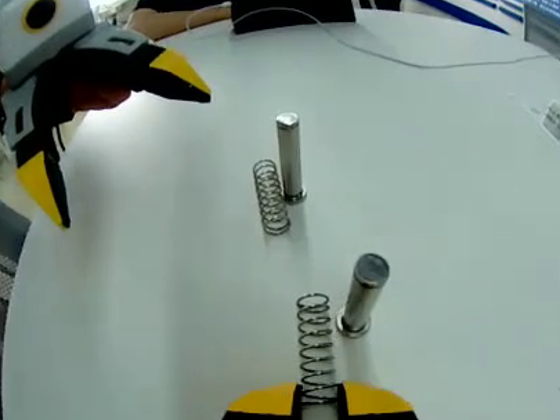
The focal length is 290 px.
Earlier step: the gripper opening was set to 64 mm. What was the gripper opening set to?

64 mm

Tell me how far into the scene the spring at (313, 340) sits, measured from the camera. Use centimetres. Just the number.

12.6

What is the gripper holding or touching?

A metal coil spring

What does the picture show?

Two metal pins and two coil springs are on a white table, with yellow-tipped gripper fingers at one of the springs and another yellow and black gripper to the left.

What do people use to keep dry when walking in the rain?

An umbrella or raincoat

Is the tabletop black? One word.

White

